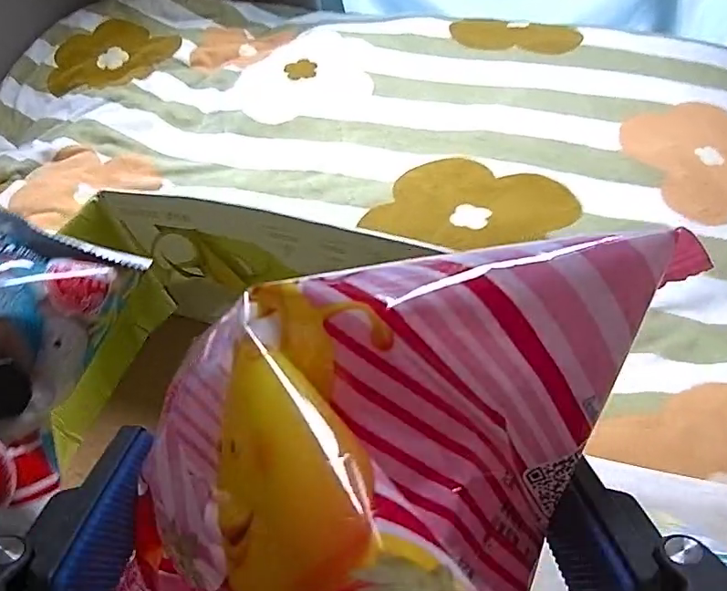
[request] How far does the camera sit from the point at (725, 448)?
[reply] approximately 17.0 in
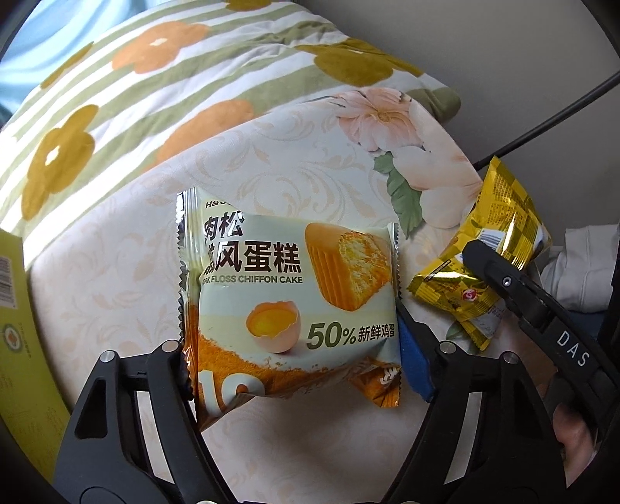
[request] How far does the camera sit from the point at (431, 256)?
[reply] approximately 6.8 in
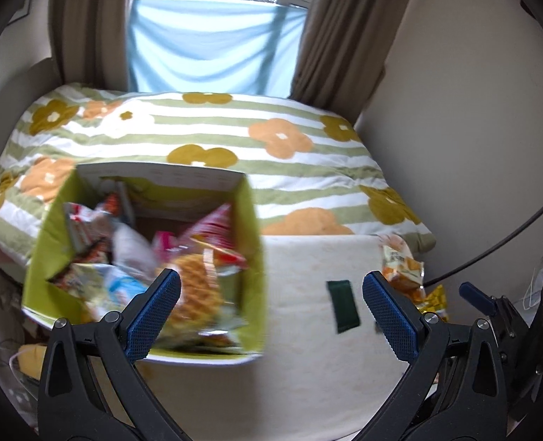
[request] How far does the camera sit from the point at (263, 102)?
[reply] approximately 43.1 in
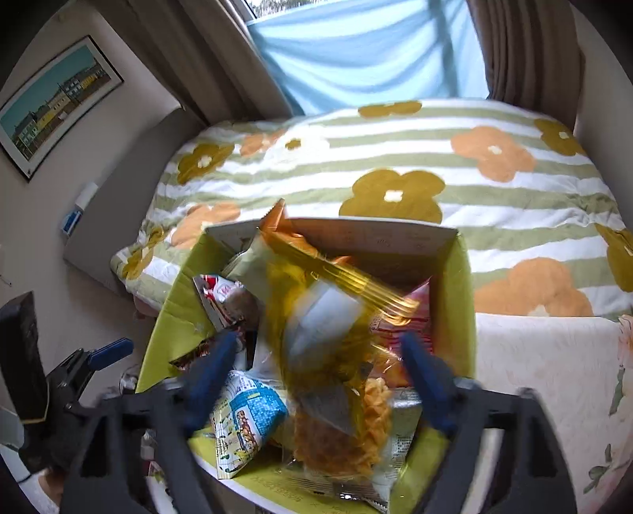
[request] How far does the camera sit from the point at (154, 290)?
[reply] approximately 25.7 in
